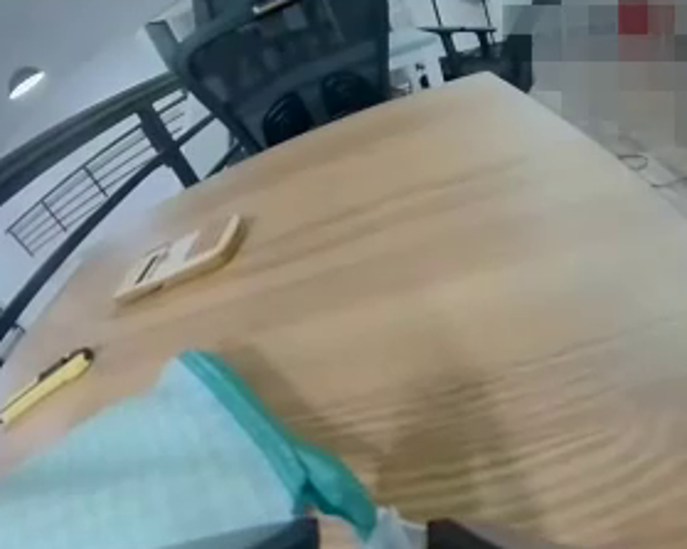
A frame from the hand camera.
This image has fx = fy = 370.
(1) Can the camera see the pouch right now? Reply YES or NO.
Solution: YES
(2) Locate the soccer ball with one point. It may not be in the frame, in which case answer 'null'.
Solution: null
